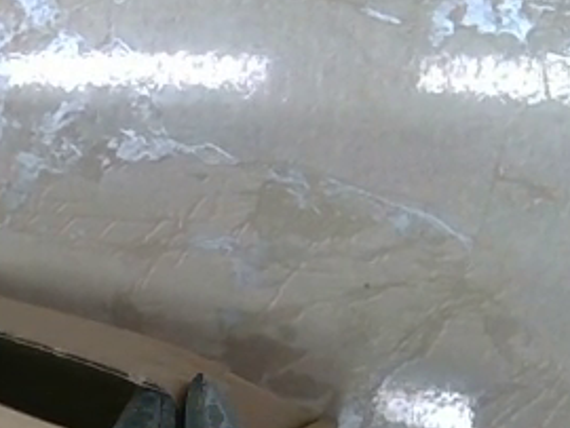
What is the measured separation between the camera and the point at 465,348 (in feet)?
0.883

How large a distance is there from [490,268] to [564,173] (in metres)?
0.035

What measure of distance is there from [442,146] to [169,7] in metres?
0.105

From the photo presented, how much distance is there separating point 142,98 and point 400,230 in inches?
4.01

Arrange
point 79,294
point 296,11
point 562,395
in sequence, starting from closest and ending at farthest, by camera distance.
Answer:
1. point 562,395
2. point 296,11
3. point 79,294

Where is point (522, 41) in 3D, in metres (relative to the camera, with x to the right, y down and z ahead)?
(0.070, -0.051, 0.265)

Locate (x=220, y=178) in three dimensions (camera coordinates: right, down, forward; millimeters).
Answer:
(-23, -12, 290)

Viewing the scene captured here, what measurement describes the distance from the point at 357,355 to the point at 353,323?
11 millimetres

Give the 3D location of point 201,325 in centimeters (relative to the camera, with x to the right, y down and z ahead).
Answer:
(-3.0, 4.0, 29.3)

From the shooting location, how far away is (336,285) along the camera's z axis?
0.280m

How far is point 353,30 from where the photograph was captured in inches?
10.94

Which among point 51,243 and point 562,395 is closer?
point 562,395

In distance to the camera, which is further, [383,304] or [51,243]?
[51,243]

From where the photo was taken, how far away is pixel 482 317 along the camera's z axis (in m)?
0.268

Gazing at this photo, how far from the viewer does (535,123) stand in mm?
264

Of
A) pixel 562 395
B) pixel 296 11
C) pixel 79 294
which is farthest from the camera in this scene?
pixel 79 294

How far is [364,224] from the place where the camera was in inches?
10.92

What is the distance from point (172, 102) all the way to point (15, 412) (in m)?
0.155

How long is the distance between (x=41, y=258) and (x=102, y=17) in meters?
0.091

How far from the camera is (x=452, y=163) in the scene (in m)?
0.270

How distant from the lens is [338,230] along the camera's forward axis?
280 millimetres

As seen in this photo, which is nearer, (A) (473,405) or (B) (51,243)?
(A) (473,405)

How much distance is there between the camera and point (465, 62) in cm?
26.9
